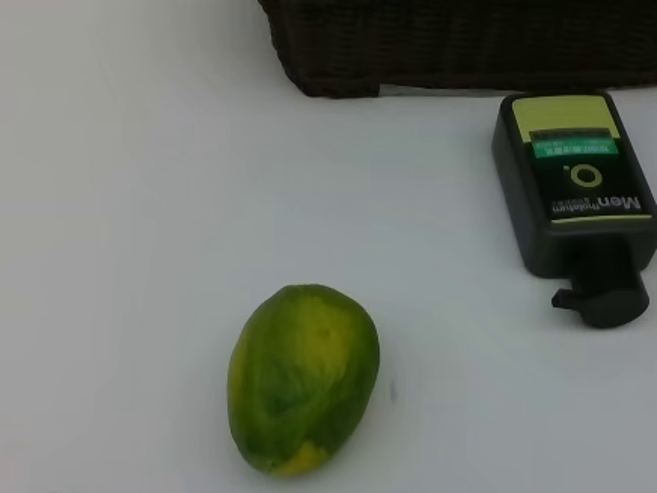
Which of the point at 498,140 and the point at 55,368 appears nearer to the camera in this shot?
the point at 55,368

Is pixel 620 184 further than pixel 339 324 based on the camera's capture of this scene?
Yes

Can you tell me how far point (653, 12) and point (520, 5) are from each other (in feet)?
0.246

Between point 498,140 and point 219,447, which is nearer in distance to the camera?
point 219,447

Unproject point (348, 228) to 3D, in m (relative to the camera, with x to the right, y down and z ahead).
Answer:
(0.011, -0.009, 0.477)

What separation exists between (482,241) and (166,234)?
16.2cm

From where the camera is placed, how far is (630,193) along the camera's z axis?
0.448 m

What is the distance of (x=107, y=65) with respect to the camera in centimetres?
54.8

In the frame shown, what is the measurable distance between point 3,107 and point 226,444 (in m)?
0.245

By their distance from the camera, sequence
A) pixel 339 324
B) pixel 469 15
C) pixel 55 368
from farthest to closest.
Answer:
pixel 469 15 > pixel 55 368 > pixel 339 324

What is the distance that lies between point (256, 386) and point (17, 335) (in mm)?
137

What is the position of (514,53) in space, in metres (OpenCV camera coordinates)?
(0.104, -0.108, 0.516)

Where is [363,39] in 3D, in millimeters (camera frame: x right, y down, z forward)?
(19, -111, 499)

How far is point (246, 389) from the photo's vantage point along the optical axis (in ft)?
1.175

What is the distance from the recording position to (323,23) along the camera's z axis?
19.14 inches

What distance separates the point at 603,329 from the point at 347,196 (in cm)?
15.0

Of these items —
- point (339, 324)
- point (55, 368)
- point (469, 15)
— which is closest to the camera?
point (339, 324)

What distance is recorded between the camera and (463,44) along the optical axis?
1.663 ft

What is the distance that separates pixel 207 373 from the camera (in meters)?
0.419

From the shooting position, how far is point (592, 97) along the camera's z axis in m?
0.492

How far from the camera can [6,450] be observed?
1.288 ft

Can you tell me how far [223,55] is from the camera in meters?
0.559

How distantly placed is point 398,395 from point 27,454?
161mm
